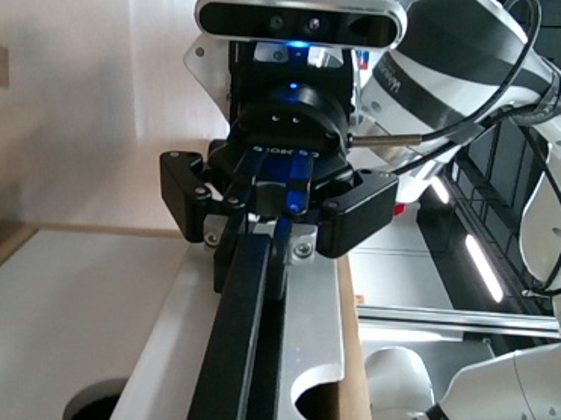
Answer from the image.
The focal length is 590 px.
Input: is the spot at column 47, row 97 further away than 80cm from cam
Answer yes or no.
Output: no
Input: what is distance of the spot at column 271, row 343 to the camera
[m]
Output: about 0.220m
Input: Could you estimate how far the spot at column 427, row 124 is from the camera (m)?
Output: about 0.479m
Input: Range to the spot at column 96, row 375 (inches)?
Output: about 9.2in
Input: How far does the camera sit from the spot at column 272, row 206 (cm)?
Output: about 27.0cm
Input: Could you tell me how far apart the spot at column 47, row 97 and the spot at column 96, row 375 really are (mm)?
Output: about 236mm
